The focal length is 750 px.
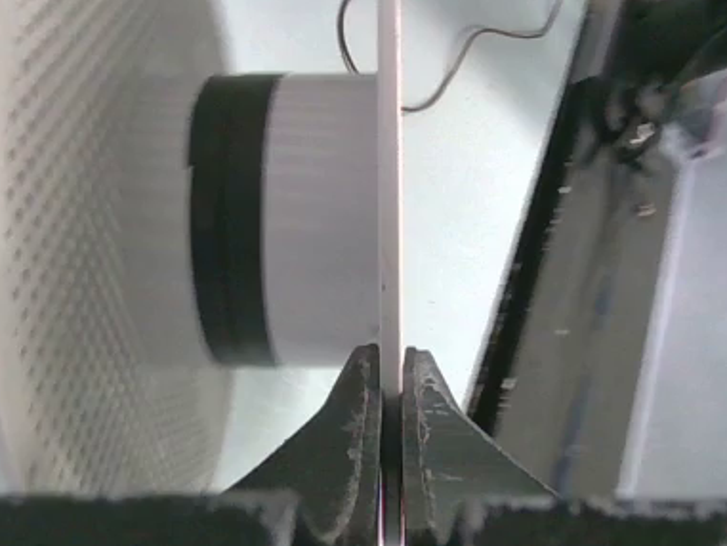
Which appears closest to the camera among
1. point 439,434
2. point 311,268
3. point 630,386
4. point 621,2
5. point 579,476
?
point 439,434

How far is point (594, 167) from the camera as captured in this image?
49.6cm

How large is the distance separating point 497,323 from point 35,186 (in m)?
0.318

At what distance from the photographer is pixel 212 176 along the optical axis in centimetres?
19.2

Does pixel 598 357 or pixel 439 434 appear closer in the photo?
pixel 439 434

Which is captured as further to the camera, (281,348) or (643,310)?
(643,310)

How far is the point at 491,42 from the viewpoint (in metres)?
0.446

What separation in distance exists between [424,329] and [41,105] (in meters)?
0.263

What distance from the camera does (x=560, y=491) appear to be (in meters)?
0.426

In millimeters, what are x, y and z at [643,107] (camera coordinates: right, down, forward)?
(205, -121, 533)

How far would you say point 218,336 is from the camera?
0.204 metres

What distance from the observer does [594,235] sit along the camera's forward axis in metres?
0.485

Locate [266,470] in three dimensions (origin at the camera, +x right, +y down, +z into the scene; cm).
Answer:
(-1.1, 2.3, 8.8)

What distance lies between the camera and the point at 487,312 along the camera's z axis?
411 mm

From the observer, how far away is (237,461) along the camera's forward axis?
299mm

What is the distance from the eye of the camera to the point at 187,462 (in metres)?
0.201

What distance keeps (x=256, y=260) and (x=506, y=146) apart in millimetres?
283

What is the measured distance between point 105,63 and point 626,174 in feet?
1.422

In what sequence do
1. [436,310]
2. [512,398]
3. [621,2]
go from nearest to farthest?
[436,310]
[512,398]
[621,2]

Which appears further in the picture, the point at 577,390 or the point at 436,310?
the point at 577,390

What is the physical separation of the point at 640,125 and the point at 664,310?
137 mm

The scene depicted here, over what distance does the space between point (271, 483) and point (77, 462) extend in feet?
0.261

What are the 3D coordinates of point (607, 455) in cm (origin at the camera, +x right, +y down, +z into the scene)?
(15.4, 11.5, 46.1)
